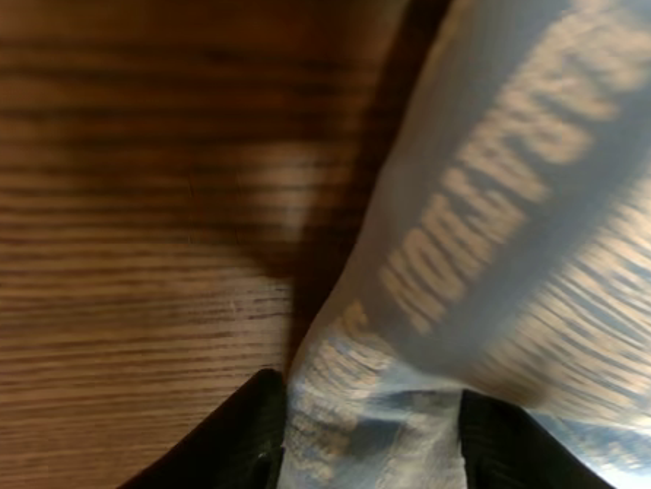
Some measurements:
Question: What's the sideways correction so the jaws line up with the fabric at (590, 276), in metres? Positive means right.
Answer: 0.051

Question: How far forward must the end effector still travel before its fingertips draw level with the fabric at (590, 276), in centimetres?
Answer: 2.4

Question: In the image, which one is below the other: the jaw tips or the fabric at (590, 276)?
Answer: the jaw tips

